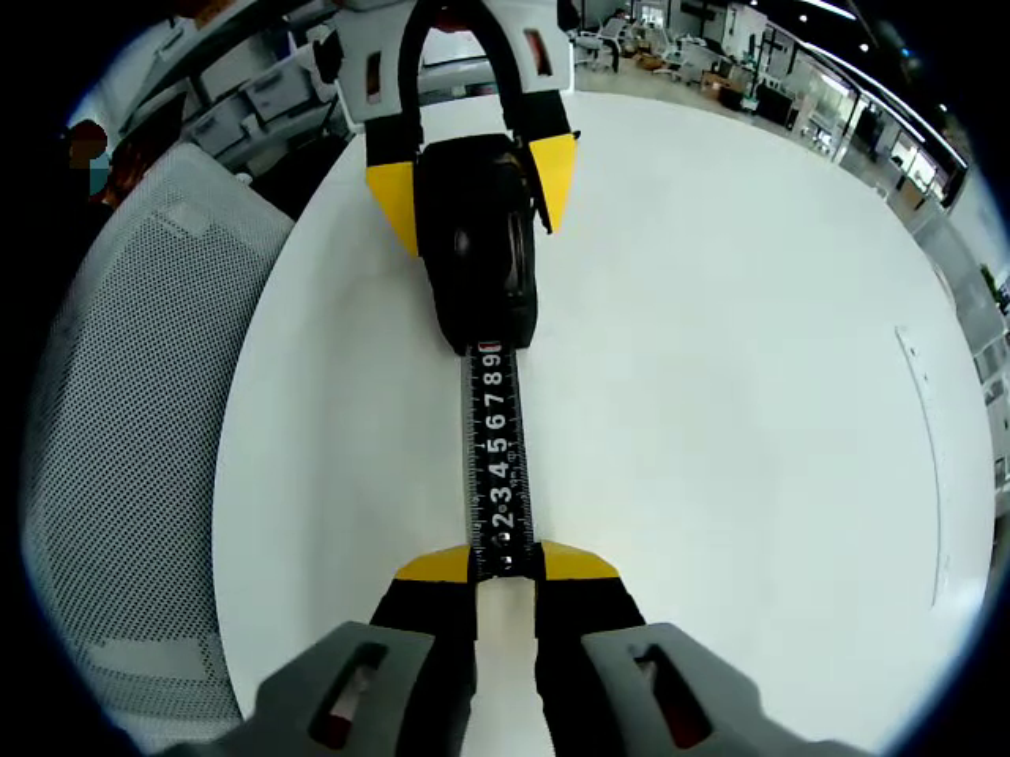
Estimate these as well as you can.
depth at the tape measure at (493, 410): 0.136 m
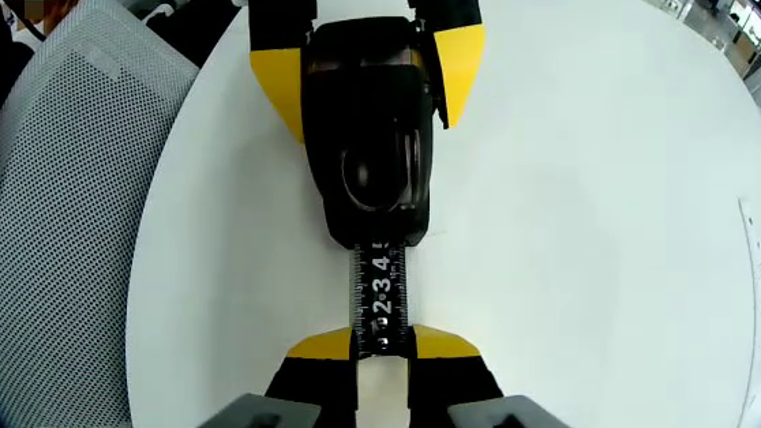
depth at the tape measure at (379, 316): 0.112 m
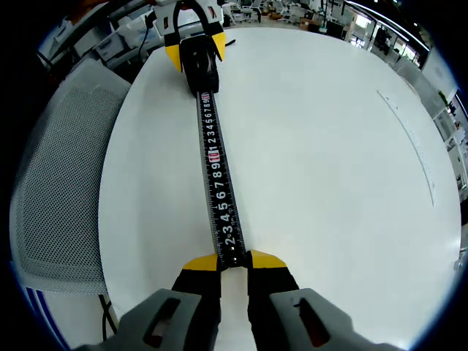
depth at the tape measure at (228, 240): 0.116 m
